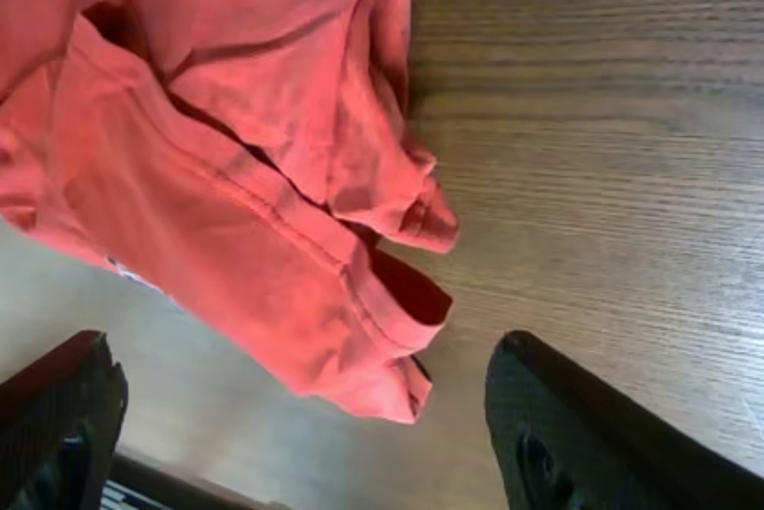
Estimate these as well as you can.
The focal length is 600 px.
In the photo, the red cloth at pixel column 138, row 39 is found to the left of the gripper.
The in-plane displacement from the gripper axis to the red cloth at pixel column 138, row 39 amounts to 0.063 m to the left and 0.037 m up.
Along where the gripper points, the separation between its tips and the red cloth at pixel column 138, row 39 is 0.160 m.
